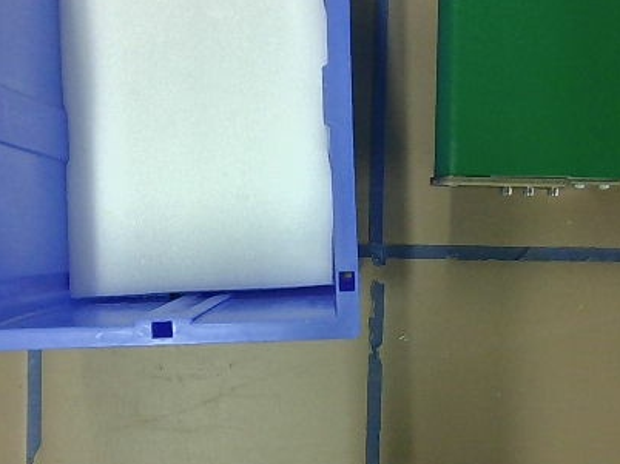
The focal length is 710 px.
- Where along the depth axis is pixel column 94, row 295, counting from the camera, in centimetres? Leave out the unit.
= 47.4
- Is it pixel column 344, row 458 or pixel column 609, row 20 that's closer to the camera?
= pixel column 609, row 20
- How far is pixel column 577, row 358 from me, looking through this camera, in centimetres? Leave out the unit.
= 48.9
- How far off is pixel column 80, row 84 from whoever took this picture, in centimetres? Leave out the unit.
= 48.0
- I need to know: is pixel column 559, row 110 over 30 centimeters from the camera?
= Yep.
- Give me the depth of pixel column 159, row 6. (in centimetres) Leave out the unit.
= 48.0
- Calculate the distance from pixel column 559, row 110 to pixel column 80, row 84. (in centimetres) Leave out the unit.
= 30.4
